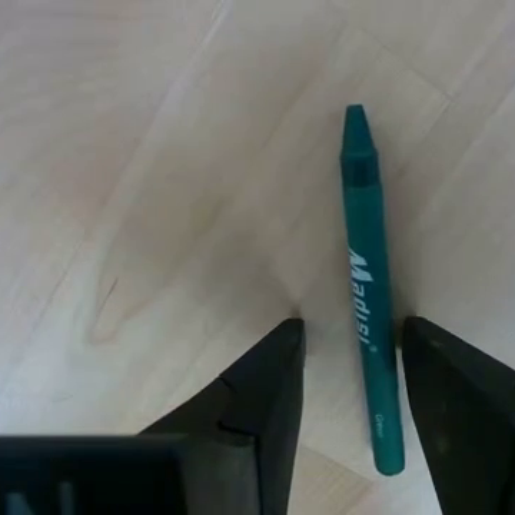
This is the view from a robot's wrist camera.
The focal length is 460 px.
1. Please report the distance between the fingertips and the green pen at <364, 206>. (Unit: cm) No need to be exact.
4
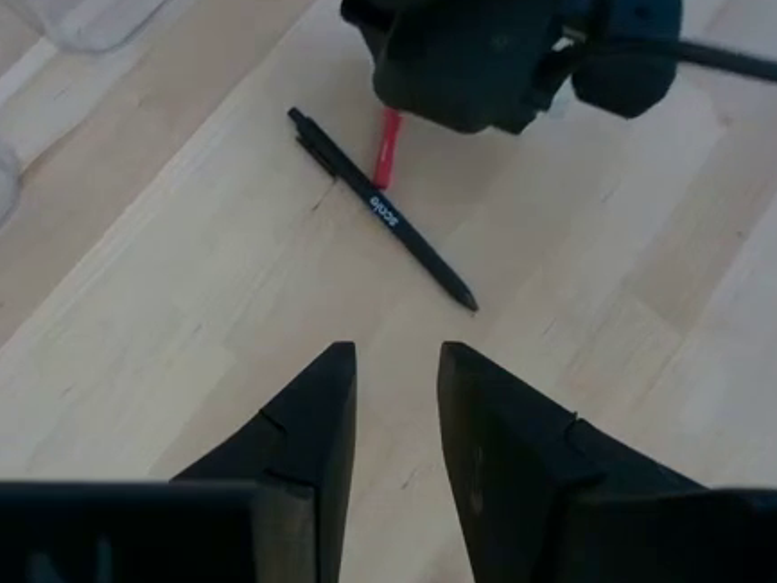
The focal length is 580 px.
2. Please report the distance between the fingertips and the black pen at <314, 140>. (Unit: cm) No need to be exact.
22
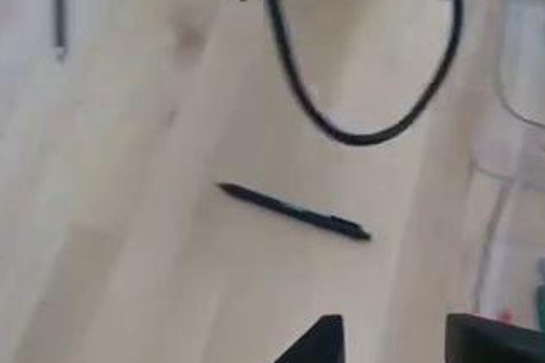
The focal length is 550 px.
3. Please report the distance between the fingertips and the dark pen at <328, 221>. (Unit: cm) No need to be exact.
39
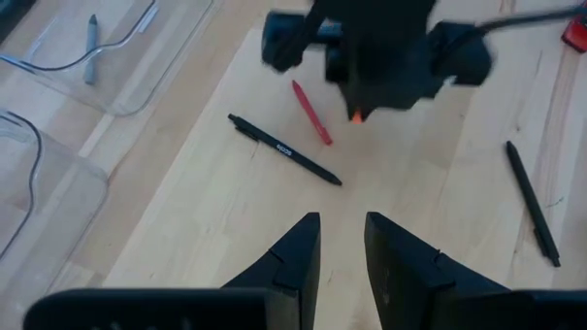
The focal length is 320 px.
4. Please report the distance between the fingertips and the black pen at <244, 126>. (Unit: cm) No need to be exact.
26
